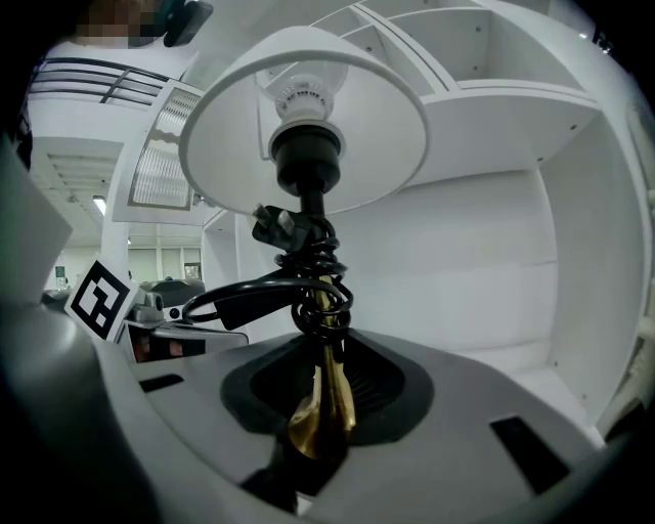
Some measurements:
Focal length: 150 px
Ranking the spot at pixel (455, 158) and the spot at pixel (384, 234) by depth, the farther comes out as the spot at pixel (384, 234).
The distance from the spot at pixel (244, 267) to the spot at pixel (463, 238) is 0.49 m.
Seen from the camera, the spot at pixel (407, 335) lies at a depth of 0.35 m.
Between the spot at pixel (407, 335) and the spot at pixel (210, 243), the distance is 0.66 m.
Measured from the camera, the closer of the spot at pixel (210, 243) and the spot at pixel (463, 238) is the spot at pixel (463, 238).
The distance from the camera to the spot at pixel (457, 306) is 0.29 m.
